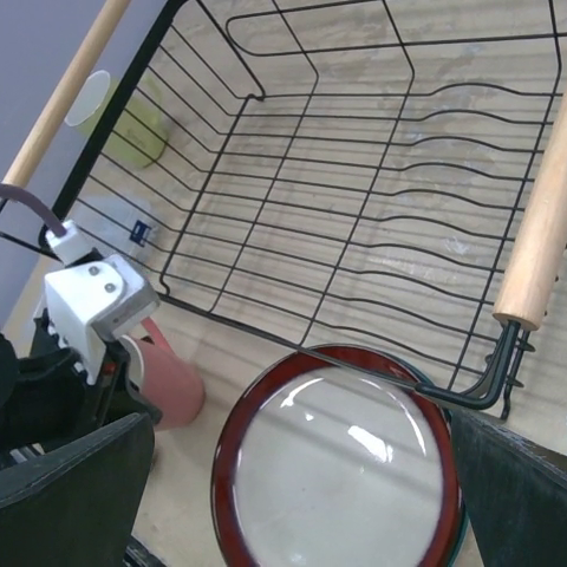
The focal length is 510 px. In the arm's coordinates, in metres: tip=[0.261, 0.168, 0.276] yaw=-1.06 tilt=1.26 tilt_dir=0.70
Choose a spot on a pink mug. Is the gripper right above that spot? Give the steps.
Pink mug: pixel (165, 378)
Spot straight below the gripper: (497, 491)
Offset right in the picture ≈ -0.253 m
Offset up in the picture ≈ 0.104 m
Picture right, in the arm's axes = (cos(yaw), sin(yaw)) = (cos(-1.06), sin(-1.06)) = (0.489, -0.872)
Picture up, in the arm's axes = (-sin(yaw), cos(yaw)) = (0.872, 0.489)
Move = offset right × picture right + offset up × picture up = -0.253 × (0.489, -0.872) + 0.104 × (0.872, 0.489) = (-0.033, 0.271) m
New position = tip + move = (0.261, 0.168) + (-0.033, 0.271) = (0.228, 0.439) m
Distance to move = √((-0.033)² + 0.271²) = 0.273 m
Lined up (within 0.02 m)? 0.273 ≥ 0.02, so no
